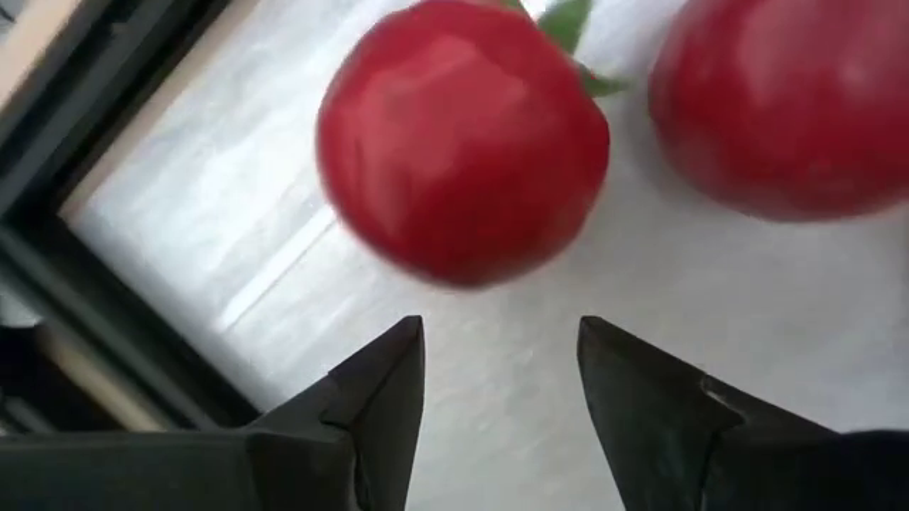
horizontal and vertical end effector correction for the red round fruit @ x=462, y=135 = 0.9 cm left and 4.6 cm up.
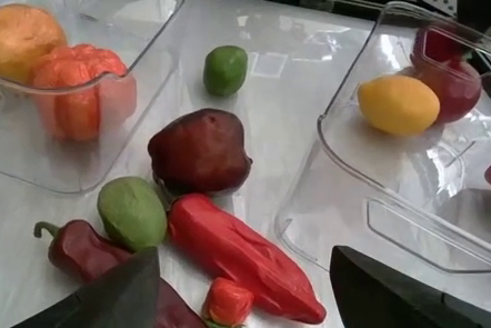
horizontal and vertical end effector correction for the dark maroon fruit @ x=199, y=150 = 2.0 cm left and 0.1 cm up.
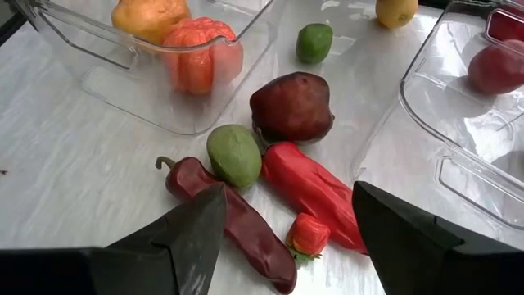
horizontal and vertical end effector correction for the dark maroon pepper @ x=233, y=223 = 3.2 cm left and 5.6 cm down.
